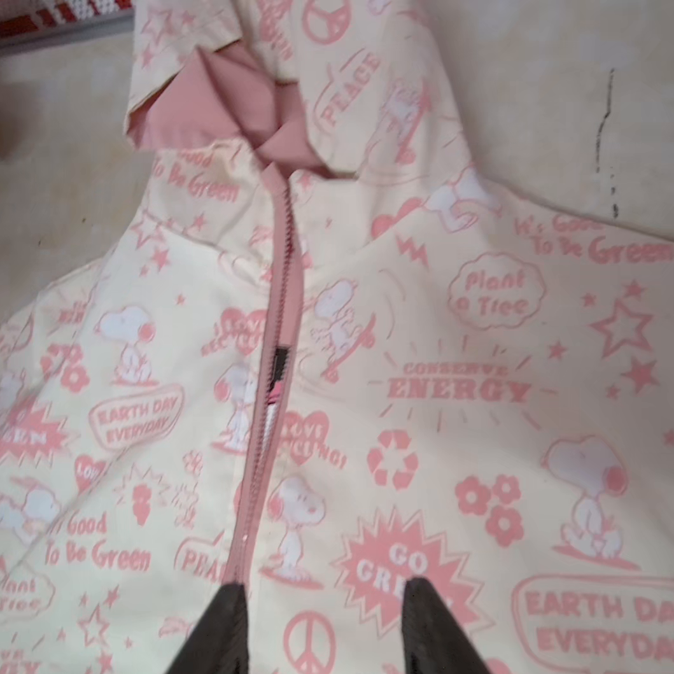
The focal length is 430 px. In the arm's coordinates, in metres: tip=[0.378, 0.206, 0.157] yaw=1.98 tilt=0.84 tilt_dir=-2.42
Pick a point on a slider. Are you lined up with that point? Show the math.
Slider: at (279, 370)
Where the gripper would land if lowered straight down: (408, 571)
Offset right in the picture ≈ -0.074 m
Offset up in the picture ≈ 0.107 m
Picture right, in the arm's axes = (cos(yaw), sin(yaw)) = (cos(1.98), sin(1.98)) = (-0.398, 0.917)
Picture up, in the arm's axes = (-sin(yaw), cos(yaw)) = (-0.917, -0.398)
Move = offset right × picture right + offset up × picture up = -0.074 × (-0.398, 0.917) + 0.107 × (-0.917, -0.398) = (-0.069, -0.110) m
New position = tip + move = (0.378, 0.206) + (-0.069, -0.110) = (0.309, 0.096) m
Distance to move = √((-0.069)² + (-0.110)²) = 0.130 m
Lined up (within 0.02 m)? 0.130 ≥ 0.02, so no
